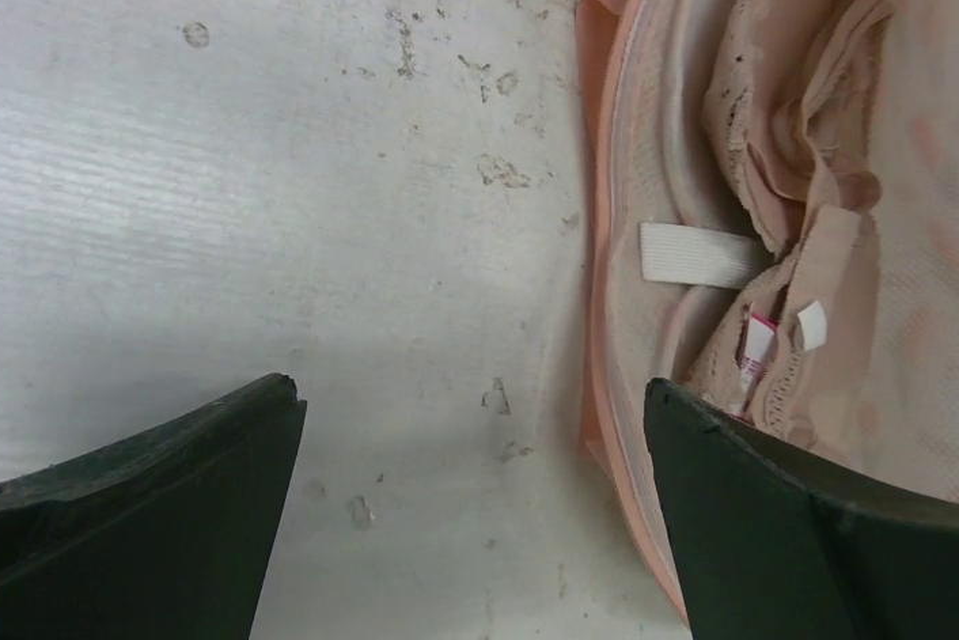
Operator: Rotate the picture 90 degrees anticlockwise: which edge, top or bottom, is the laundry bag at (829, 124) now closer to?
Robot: top
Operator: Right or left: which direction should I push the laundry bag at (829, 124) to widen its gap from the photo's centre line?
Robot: right
